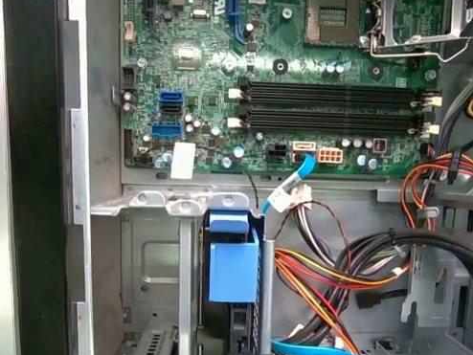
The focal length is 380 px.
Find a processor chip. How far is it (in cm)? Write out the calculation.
Location: (331, 21)
Edge pixels: (306, 18), (358, 18)
Apparent span = 358 − 306 = 52 px
True span ≈ 4.1 cm
Depth = focal length × true span / apparent span = 380 × 4.1 / 52 = 30.0 cm
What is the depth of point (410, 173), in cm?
29.3
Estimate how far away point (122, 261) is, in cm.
32.4
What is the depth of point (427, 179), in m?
0.30
